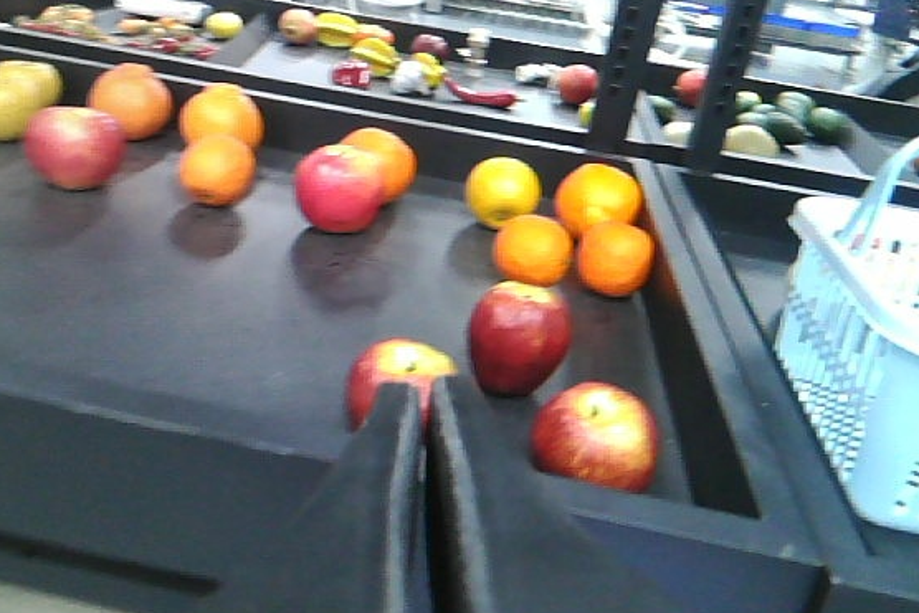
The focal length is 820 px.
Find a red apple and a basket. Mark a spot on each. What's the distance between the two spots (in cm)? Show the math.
Red apple: pixel (594, 430), depth ≈ 47.9 cm
Basket: pixel (876, 326), depth ≈ 51.1 cm
Offset across the image ≈ 19.0 cm
Depth offset = 51.1 − 47.9 = 3.2 cm
Total distance = √(offset across the image² + depth offset²) = √(19.0² + 3.2²) = 19.3 cm
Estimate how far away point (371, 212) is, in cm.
86.6
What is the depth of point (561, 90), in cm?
160.4
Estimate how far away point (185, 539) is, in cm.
46.4
